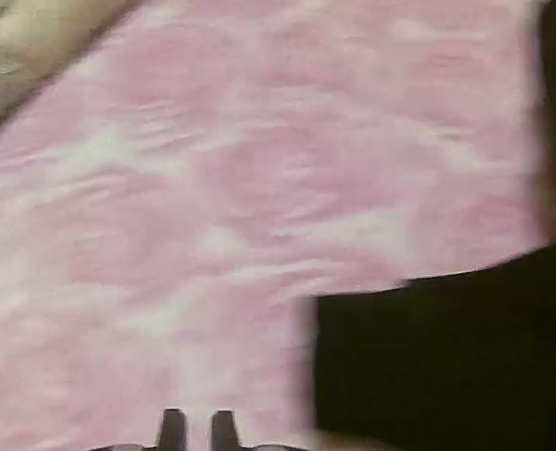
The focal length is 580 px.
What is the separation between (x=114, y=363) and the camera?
28.9cm

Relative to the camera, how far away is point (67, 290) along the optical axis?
32.0 cm

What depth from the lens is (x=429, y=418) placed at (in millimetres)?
247

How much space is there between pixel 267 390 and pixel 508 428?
0.379ft

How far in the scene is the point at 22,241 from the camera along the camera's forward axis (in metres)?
0.350

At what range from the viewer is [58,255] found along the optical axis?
33.6cm

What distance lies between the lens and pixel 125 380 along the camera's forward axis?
0.282 m

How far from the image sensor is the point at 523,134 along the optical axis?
1.016 feet

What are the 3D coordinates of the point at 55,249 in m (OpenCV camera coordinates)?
(-0.136, 0.013, 0.338)

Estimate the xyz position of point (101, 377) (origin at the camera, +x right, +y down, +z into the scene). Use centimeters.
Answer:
(-9.2, 7.9, 28.6)

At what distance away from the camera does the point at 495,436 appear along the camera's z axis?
9.37 inches

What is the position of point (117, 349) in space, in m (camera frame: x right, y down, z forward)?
(-0.085, 0.065, 0.293)

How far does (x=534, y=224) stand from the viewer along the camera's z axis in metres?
0.280
